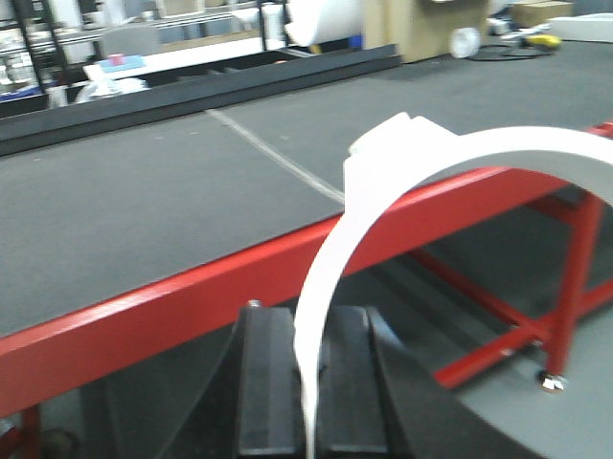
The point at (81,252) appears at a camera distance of 76.1 cm.
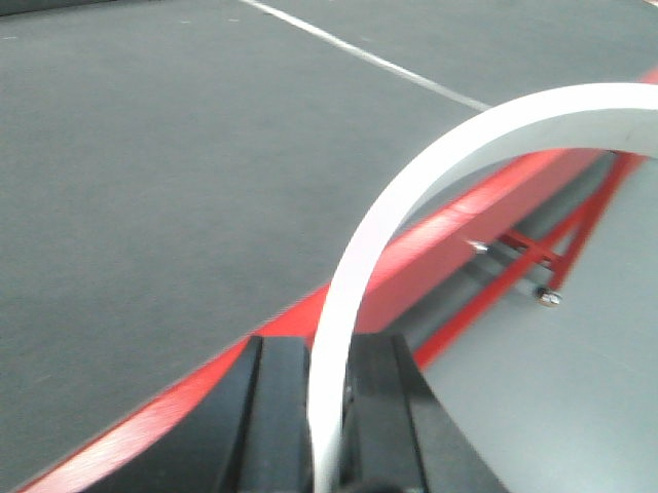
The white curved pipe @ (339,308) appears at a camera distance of 11.3 cm.
